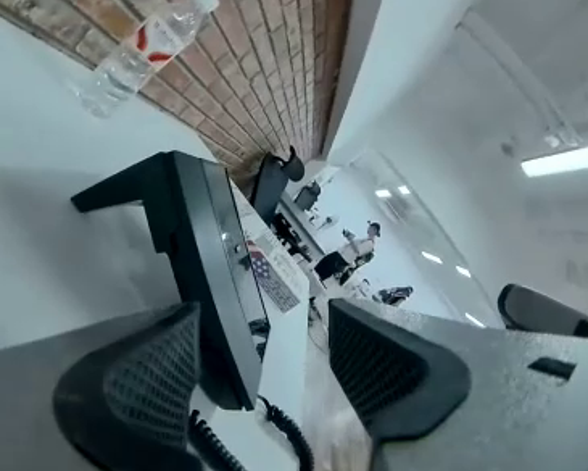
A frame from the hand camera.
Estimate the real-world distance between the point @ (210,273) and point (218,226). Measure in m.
Approximately 0.047 metres.
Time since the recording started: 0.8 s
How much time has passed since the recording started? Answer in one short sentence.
0.8 s have passed since the recording started.
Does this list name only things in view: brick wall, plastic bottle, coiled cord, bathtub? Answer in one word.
No
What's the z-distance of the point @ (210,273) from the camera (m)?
Somewhere near 0.151 metres.
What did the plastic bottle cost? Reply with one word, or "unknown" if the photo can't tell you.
Unknown
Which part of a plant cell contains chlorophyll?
The chloroplasts
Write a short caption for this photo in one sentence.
A tilted view of an office with a black device and a clear plastic bottle on a white desk beside a brick wall.
